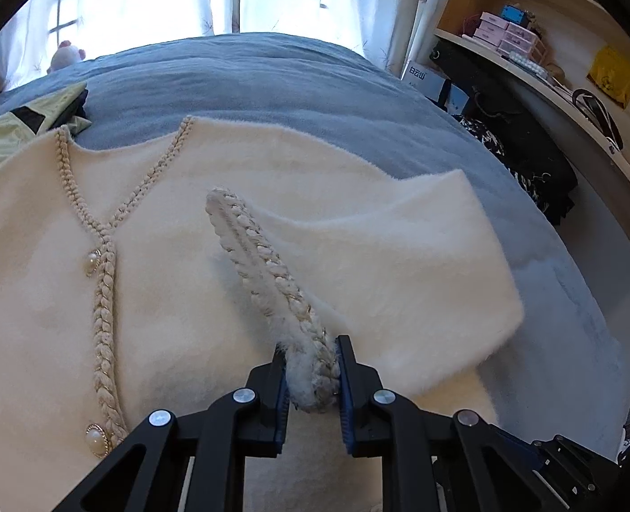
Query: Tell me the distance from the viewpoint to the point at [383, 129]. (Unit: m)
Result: That's 0.427 m.
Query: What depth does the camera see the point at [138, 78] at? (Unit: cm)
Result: Roughly 37.7 cm from the viewpoint.
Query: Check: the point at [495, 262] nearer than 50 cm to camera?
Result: Yes
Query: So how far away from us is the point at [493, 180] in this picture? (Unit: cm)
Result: Somewhere near 43.2 cm.
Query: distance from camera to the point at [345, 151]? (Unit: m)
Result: Its depth is about 0.323 m.
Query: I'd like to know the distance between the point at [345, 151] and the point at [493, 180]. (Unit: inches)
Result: Somewhere around 12.6 in.
